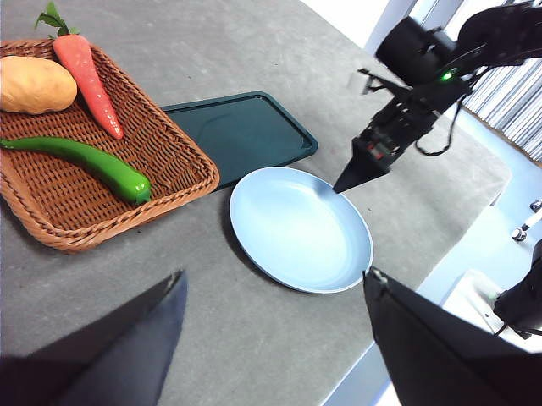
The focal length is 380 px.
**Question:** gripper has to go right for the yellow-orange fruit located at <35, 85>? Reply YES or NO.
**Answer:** NO

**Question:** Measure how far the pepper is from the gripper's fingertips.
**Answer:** Around 13.7 inches, I'd say.

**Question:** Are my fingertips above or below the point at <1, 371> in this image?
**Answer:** The fingertips appear above the point at <1, 371> in the image.

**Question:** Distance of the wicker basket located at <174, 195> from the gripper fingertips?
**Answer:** My estimate: 10.7 inches.

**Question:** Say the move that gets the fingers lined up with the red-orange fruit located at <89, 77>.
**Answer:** Correction is 9.0 inches to the left and 2.0 inches up.

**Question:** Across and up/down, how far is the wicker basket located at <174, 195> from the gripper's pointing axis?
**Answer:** Aligning the claw with the wicker basket located at <174, 195> in gripper coordinates takes 4.0 inches to the left and 2.2 inches down.

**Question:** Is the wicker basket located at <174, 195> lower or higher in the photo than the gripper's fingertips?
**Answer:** The wicker basket located at <174, 195> is higher in the photo.

